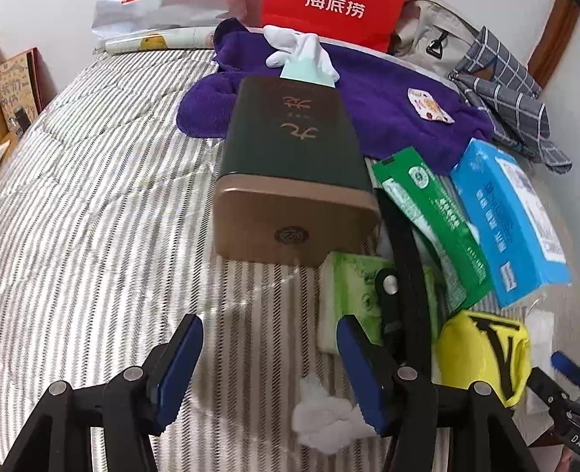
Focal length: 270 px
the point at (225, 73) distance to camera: 22.0 cm
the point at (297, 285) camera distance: 16.3 cm
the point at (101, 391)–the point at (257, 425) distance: 8.6 cm
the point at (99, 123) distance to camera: 21.3 cm
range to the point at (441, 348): 15.4 cm
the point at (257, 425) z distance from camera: 11.7 cm
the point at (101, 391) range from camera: 6.2 cm
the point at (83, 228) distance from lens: 15.3 cm
